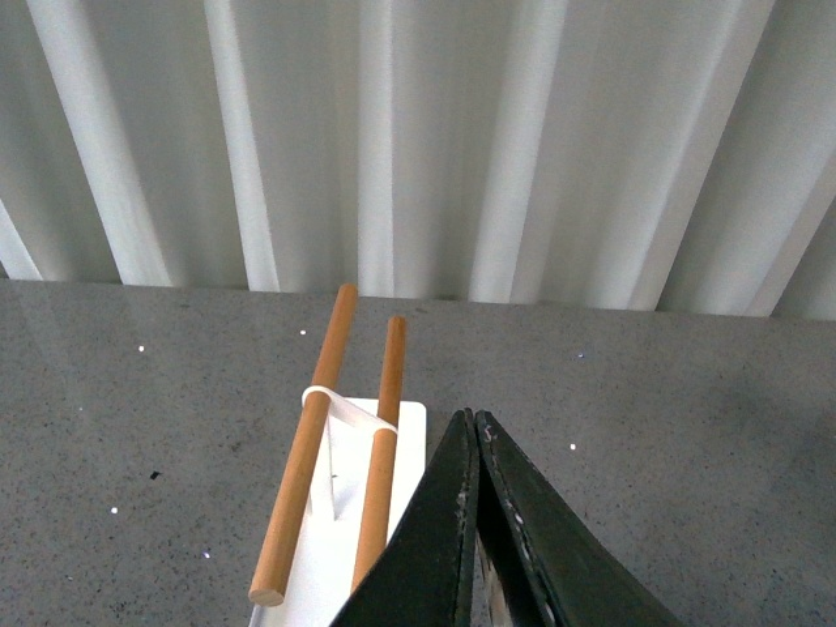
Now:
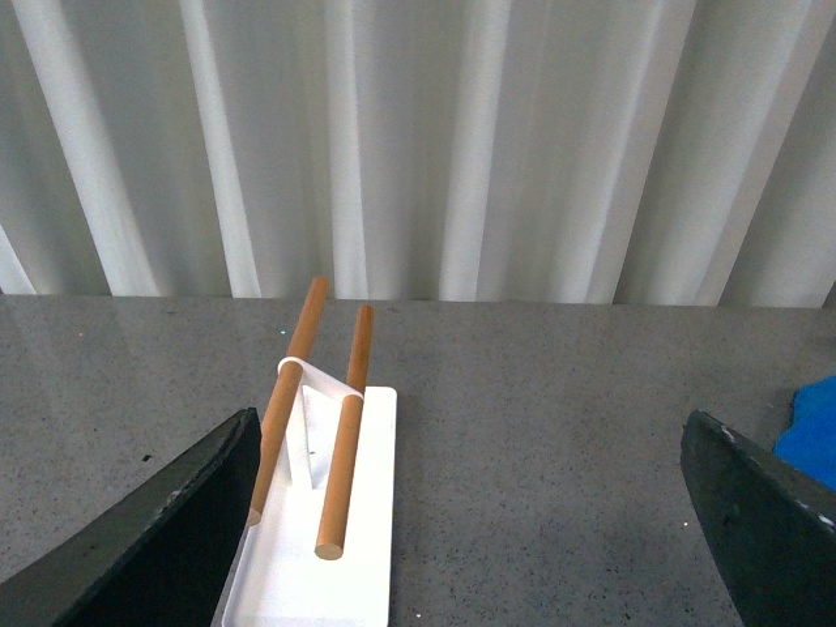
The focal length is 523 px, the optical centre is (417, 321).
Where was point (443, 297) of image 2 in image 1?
[474, 296]
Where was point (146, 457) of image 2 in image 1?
[155, 474]
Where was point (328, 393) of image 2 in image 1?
[357, 425]
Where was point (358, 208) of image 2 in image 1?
[388, 201]
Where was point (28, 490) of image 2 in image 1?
[25, 509]
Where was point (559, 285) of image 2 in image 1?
[601, 287]
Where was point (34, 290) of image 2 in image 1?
[41, 276]
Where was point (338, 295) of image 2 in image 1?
[362, 292]
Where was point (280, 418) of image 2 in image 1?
[305, 467]
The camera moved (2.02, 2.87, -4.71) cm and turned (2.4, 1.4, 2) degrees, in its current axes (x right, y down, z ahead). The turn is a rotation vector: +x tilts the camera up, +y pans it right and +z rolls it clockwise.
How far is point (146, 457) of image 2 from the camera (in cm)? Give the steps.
Same point in image 1: (155, 474)
Lens distortion: small
Without the rotation = (155, 474) rotated by (-2.4, -1.4, -2) degrees = (141, 510)
Shift in y = 510 - 457 = 53 px
Pixels from centre = 510 - 321 = 189 px
Depth = (focal length · move down - pixels from centre · move ahead) / shift = (523 · 2.87 - 189 · (-4.71)) / 53 = (1501.01 - (-890.19)) / 53 = 2391.2 / 53 = 45.1 cm
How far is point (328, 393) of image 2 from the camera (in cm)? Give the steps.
Same point in image 1: (357, 425)
Lens distortion: small
Without the rotation = (357, 425) rotated by (-2.4, -1.4, -2) degrees = (347, 451)
Shift in y = 451 - 393 = 58 px
Pixels from centre = 451 - 321 = 130 px
Depth = (focal length · move down - pixels from centre · move ahead) / shift = (523 · 2.87 - 130 · (-4.71)) / 58 = (1501.01 - (-612.3)) / 58 = 2113.31 / 58 = 36.4 cm
